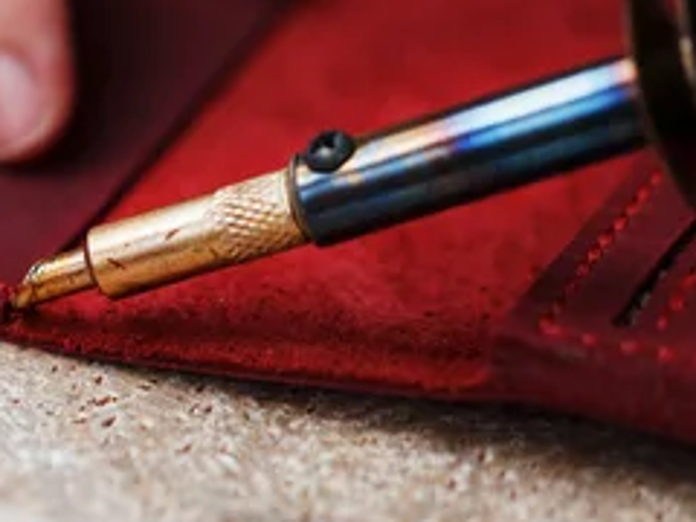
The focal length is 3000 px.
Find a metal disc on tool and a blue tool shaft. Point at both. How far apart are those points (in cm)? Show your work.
Metal disc on tool: pixel (671, 94), depth ≈ 31.0 cm
Blue tool shaft: pixel (474, 152), depth ≈ 32.3 cm
Gap in the image plane ≈ 1.9 cm
Depth gap = 32.3 − 31.0 = 1.3 cm
Total distance = √(gap in the image plane² + depth gap²) = √(1.9² + 1.3²) = 2.3 cm
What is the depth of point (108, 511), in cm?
33.2
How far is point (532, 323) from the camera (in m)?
0.33
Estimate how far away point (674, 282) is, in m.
0.33
